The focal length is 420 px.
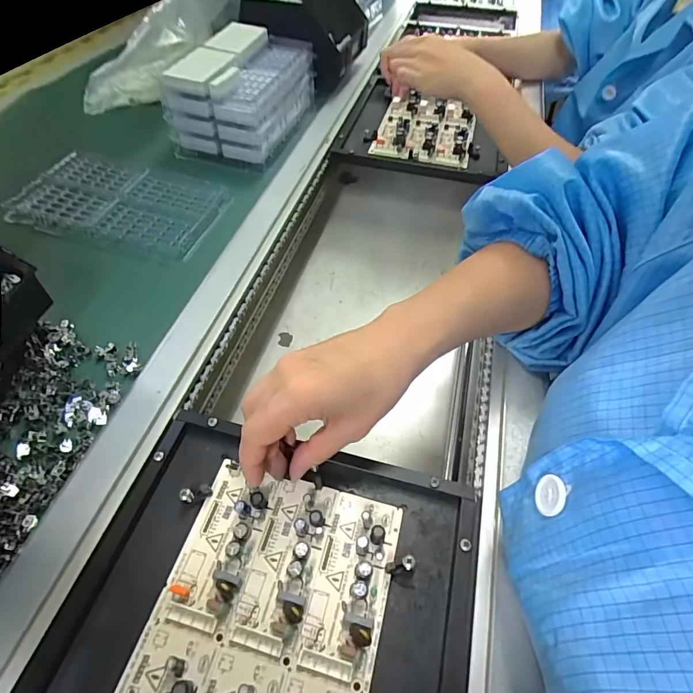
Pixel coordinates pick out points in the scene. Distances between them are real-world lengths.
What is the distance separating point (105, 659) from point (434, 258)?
1.799 feet

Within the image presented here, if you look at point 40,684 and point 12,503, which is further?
point 12,503

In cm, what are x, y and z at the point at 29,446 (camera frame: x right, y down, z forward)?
(-23.2, 7.3, 30.4)

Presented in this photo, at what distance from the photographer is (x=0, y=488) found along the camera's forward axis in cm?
28.5

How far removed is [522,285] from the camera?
29.7 cm

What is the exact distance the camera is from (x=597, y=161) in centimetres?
27.9

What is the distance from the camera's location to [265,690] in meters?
0.233

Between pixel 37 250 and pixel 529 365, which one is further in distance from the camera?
pixel 37 250

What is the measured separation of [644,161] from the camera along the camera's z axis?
0.255 metres

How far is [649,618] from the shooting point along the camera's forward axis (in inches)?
5.92

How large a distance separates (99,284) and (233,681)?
380 mm

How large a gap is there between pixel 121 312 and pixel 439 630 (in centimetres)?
40.8

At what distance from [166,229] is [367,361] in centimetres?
31.1

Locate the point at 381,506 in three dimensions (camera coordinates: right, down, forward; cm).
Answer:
(2.5, 11.3, 29.5)

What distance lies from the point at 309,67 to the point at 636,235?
1.692 ft

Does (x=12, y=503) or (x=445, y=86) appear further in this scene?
(x=445, y=86)

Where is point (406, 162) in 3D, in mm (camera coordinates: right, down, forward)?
(78, -241, 545)

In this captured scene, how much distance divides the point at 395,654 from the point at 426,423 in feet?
0.780

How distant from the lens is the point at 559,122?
652mm

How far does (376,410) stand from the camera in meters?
0.260

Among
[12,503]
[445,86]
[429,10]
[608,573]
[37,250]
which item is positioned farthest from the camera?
[429,10]

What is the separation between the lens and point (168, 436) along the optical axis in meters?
0.311

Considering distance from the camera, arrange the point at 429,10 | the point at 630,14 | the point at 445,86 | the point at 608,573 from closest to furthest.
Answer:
the point at 608,573 < the point at 445,86 < the point at 630,14 < the point at 429,10
